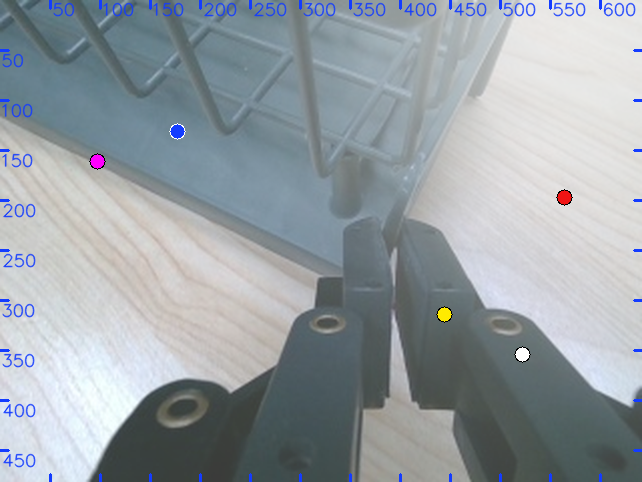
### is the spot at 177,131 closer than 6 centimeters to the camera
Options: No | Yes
No

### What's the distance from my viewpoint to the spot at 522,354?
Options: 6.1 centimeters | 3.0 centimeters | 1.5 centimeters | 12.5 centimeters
6.1 centimeters

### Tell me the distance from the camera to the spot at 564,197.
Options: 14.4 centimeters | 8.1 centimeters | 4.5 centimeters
14.4 centimeters

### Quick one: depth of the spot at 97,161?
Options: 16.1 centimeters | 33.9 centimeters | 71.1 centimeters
16.1 centimeters

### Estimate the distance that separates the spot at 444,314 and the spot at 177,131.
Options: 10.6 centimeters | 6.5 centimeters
10.6 centimeters

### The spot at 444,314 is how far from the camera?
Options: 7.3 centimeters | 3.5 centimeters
7.3 centimeters

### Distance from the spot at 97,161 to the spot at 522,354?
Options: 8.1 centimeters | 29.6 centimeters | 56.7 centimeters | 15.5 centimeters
15.5 centimeters

